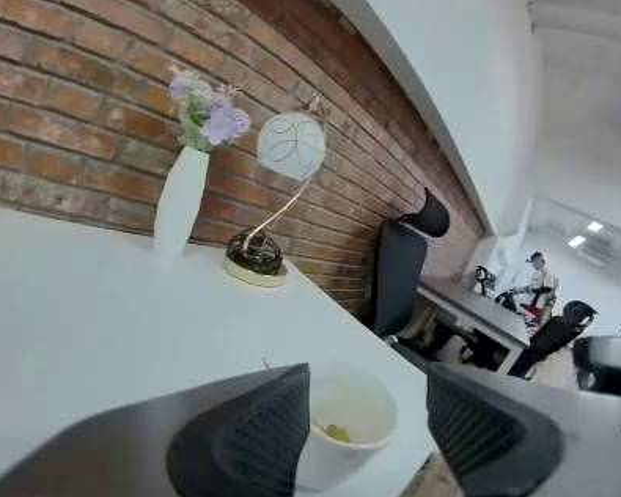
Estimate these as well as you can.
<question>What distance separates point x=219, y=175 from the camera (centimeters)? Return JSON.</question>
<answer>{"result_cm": 56.4}</answer>
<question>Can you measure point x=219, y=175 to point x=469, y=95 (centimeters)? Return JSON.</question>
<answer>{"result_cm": 102.6}</answer>
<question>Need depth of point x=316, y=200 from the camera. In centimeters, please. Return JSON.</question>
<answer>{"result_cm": 76.5}</answer>
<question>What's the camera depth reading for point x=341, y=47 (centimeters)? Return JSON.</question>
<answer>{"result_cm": 55.7}</answer>
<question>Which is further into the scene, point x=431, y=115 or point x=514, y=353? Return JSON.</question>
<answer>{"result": "point x=514, y=353"}</answer>
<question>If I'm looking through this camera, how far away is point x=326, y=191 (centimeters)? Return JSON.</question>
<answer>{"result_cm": 76.8}</answer>
